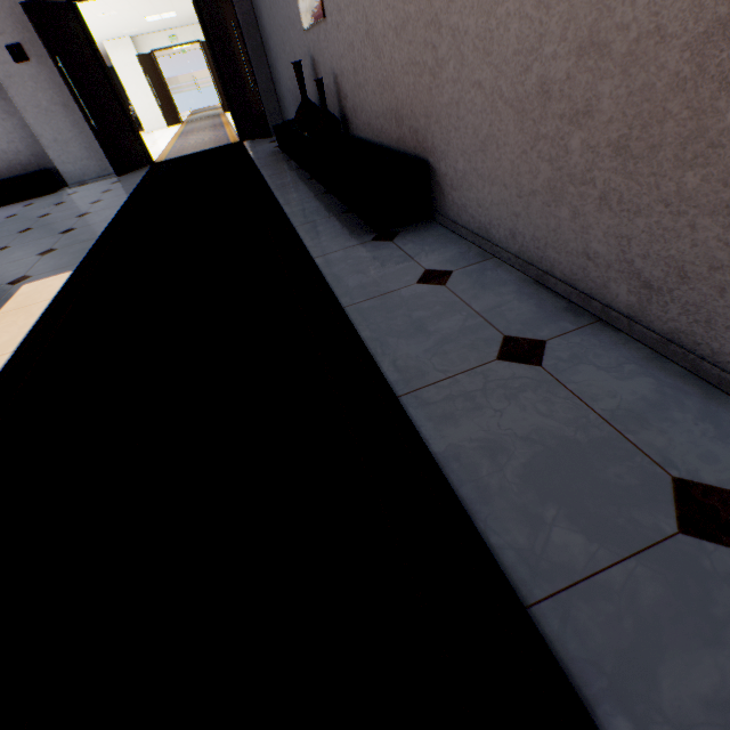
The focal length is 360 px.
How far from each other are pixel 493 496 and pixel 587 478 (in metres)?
0.27

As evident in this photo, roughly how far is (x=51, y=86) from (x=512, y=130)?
8463 millimetres

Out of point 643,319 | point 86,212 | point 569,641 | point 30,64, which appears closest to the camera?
point 569,641

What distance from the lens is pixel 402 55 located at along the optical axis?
233 cm

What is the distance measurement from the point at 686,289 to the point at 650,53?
2.30ft

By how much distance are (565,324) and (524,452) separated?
70 cm

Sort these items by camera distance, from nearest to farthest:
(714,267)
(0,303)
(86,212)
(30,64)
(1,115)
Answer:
(714,267), (0,303), (86,212), (30,64), (1,115)

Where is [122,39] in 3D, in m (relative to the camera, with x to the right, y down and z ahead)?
(-9.30, -12.49, 14.00)

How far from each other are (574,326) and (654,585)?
99cm

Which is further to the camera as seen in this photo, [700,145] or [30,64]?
[30,64]

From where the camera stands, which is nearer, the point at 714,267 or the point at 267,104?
the point at 714,267

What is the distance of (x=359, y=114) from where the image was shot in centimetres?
339

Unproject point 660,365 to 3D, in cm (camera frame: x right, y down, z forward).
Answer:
(105, 0, 129)

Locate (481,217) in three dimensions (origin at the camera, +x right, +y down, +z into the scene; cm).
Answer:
(68, -86, 212)

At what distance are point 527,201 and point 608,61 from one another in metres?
0.59

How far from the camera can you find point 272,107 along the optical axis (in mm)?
7418

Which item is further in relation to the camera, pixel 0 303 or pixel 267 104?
pixel 267 104

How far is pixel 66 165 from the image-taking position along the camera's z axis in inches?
272

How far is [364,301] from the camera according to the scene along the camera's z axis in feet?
6.47

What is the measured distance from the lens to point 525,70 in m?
1.48

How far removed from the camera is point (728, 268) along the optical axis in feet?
3.45

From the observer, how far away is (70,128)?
6637 millimetres

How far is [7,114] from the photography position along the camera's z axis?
6.56 metres
